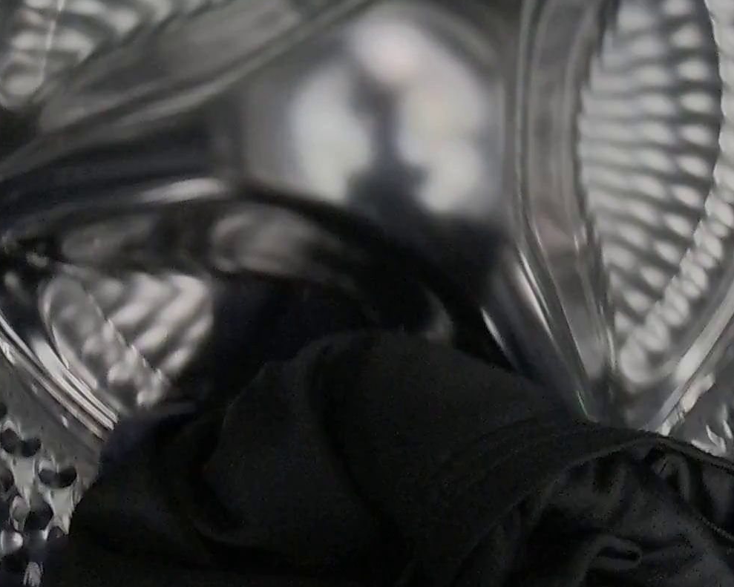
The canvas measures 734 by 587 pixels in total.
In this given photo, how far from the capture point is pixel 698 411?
0.199 meters

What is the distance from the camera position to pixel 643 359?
8.10 inches

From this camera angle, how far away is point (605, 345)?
183mm

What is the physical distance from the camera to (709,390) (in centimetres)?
19.5

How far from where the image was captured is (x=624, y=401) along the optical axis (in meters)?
0.206

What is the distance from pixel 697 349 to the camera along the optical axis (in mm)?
202

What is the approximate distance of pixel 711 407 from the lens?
0.624 feet
